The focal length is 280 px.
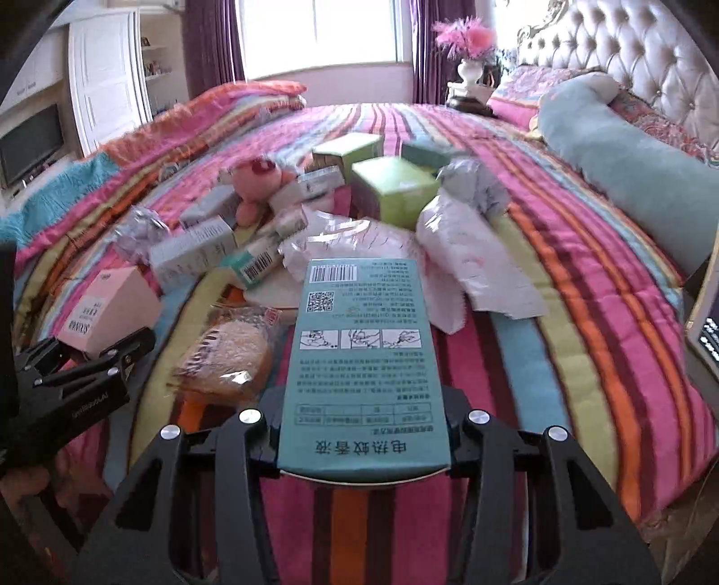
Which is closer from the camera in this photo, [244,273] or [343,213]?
[244,273]

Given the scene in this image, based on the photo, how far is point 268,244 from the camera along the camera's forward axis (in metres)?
0.183

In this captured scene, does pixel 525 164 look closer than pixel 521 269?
No

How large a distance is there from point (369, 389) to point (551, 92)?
3.364ft

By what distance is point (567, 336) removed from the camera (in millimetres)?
154

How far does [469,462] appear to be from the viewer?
0.064m

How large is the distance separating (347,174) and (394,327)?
0.269 m

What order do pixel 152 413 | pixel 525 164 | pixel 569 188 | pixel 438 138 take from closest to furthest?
1. pixel 152 413
2. pixel 569 188
3. pixel 525 164
4. pixel 438 138

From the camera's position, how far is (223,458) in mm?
56

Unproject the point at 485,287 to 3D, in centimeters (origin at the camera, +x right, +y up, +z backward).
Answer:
(7.2, 0.5, -15.7)

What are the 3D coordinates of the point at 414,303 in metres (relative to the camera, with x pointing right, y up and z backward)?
(0.018, -0.003, -0.102)

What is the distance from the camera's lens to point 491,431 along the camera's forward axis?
68mm

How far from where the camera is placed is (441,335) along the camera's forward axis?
0.165m

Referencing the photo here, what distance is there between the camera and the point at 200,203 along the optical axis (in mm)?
278

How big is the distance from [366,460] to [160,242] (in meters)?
0.266

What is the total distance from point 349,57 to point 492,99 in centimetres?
173.4

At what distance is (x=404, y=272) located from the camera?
0.113 m

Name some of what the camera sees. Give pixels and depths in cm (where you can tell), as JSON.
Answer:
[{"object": "long teal box", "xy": [364, 369], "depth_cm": 8.4}, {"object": "clear bag", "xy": [229, 356]}]
